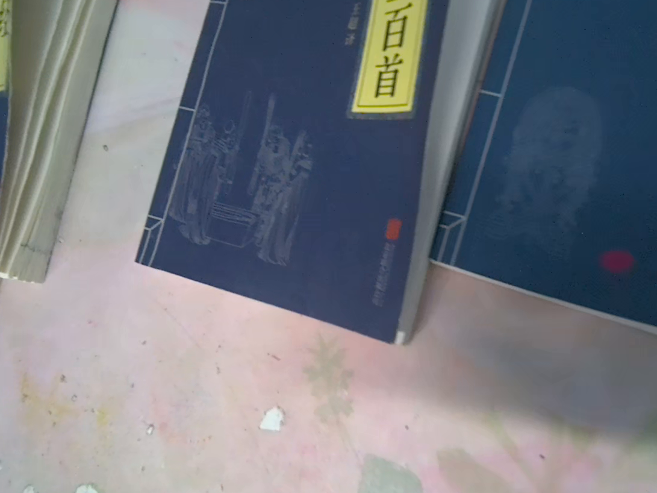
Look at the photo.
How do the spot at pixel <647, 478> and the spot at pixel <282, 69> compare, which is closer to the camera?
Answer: spot at pixel <647, 478>
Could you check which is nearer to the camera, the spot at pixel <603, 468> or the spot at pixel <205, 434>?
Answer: spot at pixel <603, 468>
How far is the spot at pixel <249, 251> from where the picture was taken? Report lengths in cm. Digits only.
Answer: 18.5
